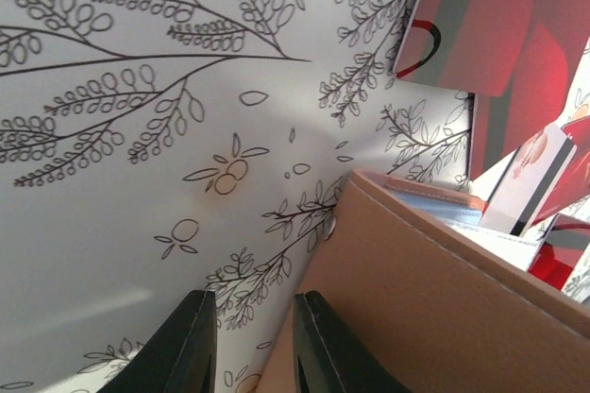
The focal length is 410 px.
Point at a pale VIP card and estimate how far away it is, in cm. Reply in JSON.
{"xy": [543, 156], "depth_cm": 16.9}
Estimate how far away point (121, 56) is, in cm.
6.5
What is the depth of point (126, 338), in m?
0.089
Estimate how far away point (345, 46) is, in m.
0.089
